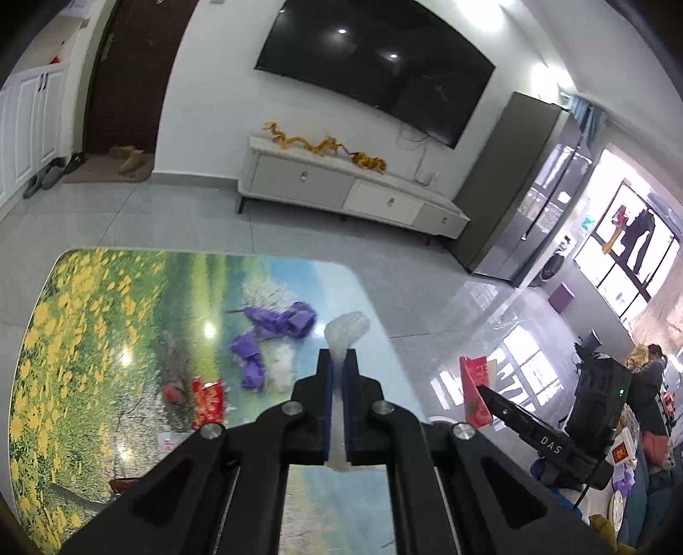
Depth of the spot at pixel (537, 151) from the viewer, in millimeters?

Looks like 1394mm.

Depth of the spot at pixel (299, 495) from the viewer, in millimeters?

Looks like 208mm.

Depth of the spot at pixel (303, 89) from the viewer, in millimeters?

Looks like 1219mm.

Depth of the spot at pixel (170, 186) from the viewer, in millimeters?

Looks like 1364mm.

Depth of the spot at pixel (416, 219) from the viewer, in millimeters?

Looks like 1888mm.

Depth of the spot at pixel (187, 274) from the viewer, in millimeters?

Looks like 363mm.

